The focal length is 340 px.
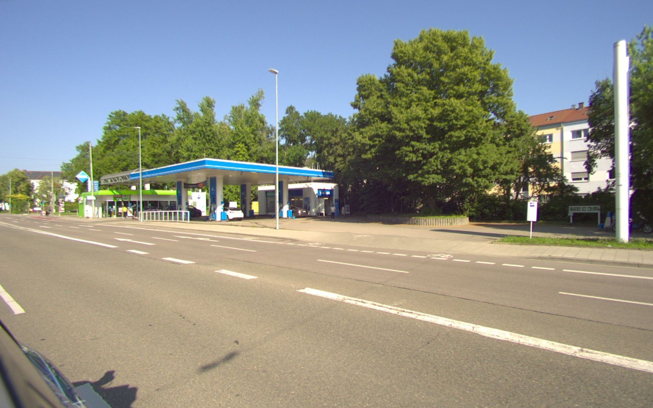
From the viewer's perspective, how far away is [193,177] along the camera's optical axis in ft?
119

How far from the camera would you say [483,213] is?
35396mm

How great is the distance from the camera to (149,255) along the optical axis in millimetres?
10857

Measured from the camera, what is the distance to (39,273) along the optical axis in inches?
313

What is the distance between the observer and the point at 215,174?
3357 cm

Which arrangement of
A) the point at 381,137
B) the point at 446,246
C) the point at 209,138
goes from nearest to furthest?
the point at 446,246 < the point at 381,137 < the point at 209,138

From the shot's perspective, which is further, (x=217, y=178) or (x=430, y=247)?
(x=217, y=178)

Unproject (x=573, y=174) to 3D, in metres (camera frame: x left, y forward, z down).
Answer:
(-32.96, 46.13, -3.90)

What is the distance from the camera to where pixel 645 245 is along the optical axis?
36.7 ft

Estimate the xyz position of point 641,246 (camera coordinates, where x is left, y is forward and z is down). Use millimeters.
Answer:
(-10068, 11095, 1331)

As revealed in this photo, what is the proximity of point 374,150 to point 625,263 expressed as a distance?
19292 mm

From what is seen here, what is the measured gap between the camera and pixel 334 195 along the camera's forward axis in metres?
48.9

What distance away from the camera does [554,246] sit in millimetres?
12280

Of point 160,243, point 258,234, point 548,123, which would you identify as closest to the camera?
point 160,243

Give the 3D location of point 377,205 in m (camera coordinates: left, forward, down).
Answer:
(-5.13, 34.56, 0.16)

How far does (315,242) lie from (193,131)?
5279 cm

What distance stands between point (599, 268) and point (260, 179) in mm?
35164

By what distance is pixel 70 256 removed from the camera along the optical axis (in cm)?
1089

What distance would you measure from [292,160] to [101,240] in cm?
4420

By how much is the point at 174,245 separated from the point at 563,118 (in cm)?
5404

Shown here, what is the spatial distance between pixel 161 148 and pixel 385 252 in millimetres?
78215

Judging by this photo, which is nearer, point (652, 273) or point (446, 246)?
point (652, 273)
